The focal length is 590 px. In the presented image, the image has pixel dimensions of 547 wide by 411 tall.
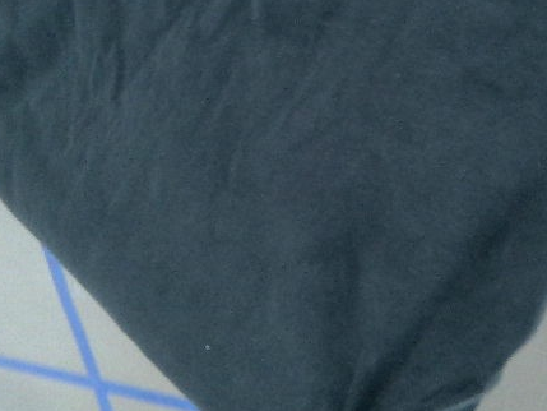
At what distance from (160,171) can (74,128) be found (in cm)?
4.5

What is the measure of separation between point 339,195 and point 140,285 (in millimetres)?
93

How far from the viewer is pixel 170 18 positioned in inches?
8.54

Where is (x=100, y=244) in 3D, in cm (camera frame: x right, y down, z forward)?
(-7.1, 1.6, 25.0)

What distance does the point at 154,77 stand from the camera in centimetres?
22.4

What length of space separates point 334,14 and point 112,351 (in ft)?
0.865

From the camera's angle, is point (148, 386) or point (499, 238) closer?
point (499, 238)

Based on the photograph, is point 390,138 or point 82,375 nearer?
point 390,138

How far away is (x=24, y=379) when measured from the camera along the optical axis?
17.00 inches

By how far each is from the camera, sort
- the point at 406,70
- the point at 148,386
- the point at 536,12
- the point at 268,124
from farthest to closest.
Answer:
the point at 148,386 > the point at 268,124 > the point at 406,70 > the point at 536,12

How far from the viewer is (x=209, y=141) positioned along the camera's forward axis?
221mm

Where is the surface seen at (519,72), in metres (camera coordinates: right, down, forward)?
(0.075, -0.041, 0.174)

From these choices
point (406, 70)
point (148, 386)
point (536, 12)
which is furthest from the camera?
point (148, 386)

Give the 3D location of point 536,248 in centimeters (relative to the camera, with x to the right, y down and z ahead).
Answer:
(8.4, 1.4, 18.5)

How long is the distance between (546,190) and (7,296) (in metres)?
0.331

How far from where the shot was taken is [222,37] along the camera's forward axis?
0.683 feet

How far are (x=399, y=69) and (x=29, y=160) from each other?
0.163 meters

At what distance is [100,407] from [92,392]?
0.044 feet

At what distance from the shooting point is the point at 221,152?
22.1 cm

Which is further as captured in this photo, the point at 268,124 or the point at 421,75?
the point at 268,124

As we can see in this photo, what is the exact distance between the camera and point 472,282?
193 millimetres

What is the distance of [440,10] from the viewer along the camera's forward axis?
18.0cm

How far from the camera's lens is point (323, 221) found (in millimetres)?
211
